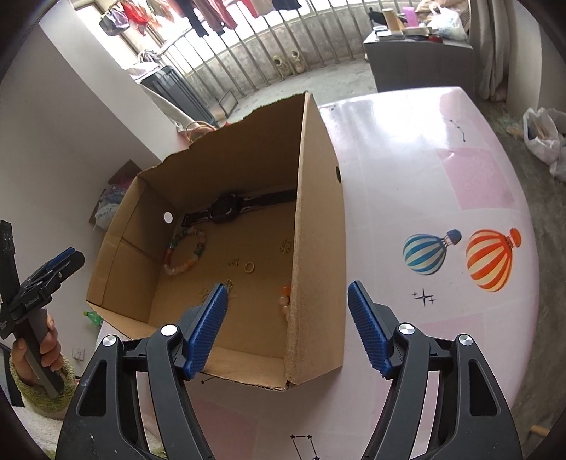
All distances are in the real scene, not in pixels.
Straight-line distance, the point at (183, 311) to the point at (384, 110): 42 cm.
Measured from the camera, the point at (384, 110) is 28 cm away.
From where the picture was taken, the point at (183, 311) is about 25 cm away.
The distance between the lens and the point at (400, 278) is 17 cm.
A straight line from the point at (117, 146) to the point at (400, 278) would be 135 cm long.
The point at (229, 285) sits 24 cm from the camera.
